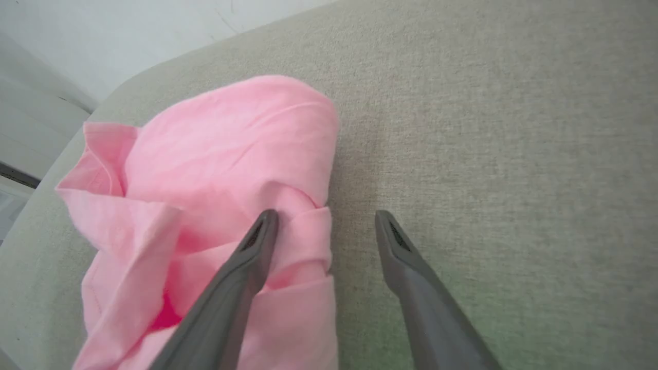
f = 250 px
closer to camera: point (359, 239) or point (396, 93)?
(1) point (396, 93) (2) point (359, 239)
(2) point (359, 239)
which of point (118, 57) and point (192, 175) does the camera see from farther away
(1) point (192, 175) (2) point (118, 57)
(2) point (118, 57)
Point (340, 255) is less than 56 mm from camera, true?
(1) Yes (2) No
(2) No
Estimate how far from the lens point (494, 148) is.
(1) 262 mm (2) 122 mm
(2) 122 mm
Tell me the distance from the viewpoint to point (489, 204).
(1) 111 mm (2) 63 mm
(1) 111 mm
